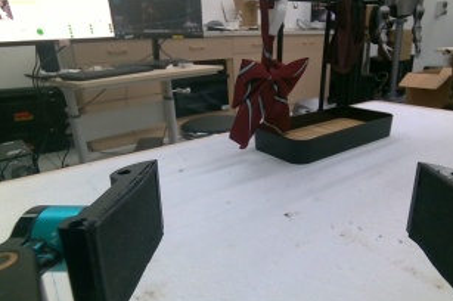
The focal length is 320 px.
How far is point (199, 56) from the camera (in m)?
2.716
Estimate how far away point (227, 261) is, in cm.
21.6
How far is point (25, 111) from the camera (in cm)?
227.3
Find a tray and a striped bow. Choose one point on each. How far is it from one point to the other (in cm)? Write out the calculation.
Tray: pixel (325, 137), depth: about 38.2 cm
Striped bow: pixel (264, 98), depth: about 38.4 cm
Offset across the image: about 8.6 cm
Depth offset = 38.4 - 38.2 = 0.2 cm
Straight-line distance = sqrt(offset across the image^2 + depth offset^2) = sqrt(8.6^2 + 0.2^2) = 8.6 cm
